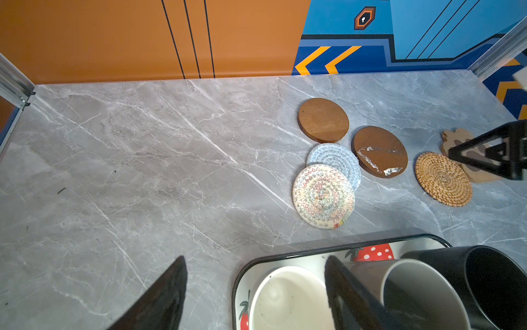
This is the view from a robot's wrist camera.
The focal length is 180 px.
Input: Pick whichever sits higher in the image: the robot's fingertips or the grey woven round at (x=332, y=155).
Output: the grey woven round at (x=332, y=155)
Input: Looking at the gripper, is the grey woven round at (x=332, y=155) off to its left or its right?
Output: right
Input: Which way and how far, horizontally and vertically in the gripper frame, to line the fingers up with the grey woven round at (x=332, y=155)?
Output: right by 15.2 cm, down by 6.4 cm
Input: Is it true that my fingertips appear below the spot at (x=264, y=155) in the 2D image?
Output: yes
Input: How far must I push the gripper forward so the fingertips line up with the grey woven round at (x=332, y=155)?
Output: approximately 26.6 cm
